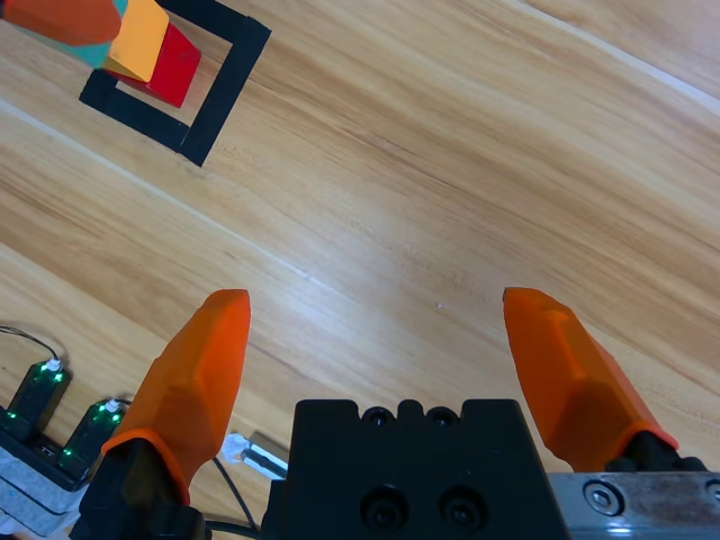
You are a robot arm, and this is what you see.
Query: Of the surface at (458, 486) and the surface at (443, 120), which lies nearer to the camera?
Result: The surface at (458, 486), by the look of it.
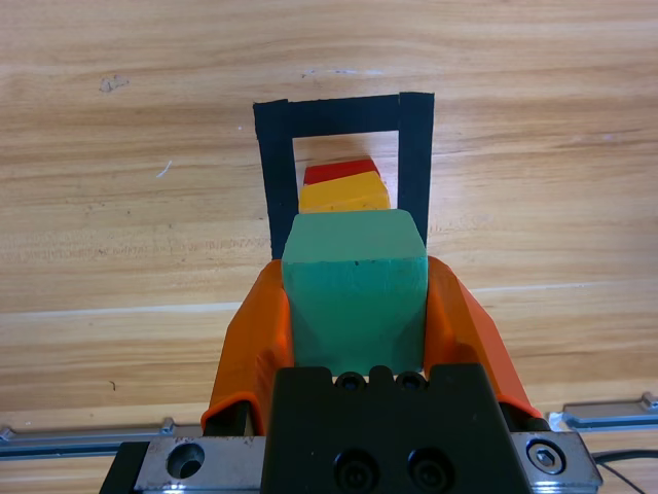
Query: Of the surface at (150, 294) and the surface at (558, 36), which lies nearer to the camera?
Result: The surface at (558, 36), by the look of it.
